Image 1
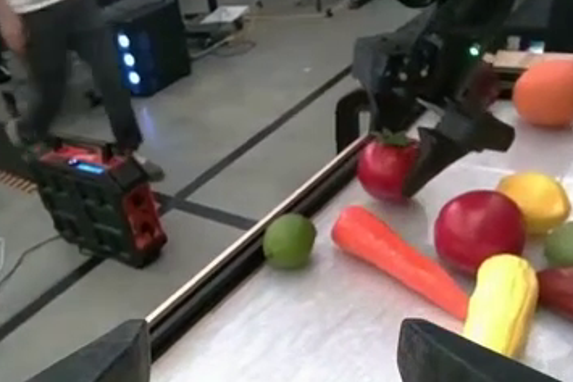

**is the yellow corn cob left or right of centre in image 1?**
Right

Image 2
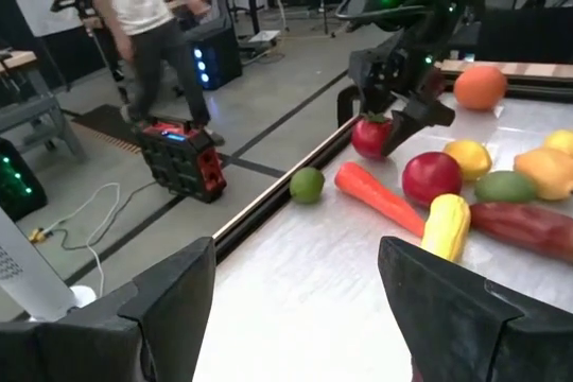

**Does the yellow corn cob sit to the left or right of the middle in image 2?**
Right

